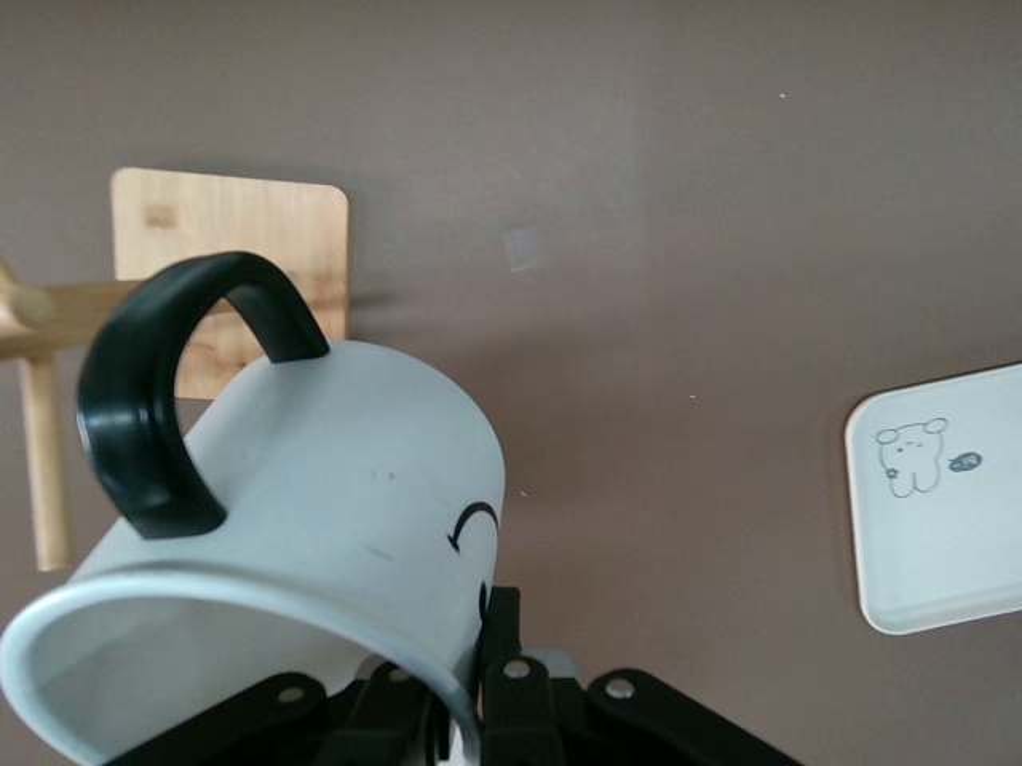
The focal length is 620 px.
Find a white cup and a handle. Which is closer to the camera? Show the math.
White cup: at (353, 466), depth: about 12.1 cm
Handle: at (144, 466), depth: about 9.2 cm
Compare the depths: 9.2 < 12.1
Answer: handle
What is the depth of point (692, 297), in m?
0.466
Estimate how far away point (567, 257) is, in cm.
45.4
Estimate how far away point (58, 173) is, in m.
0.422
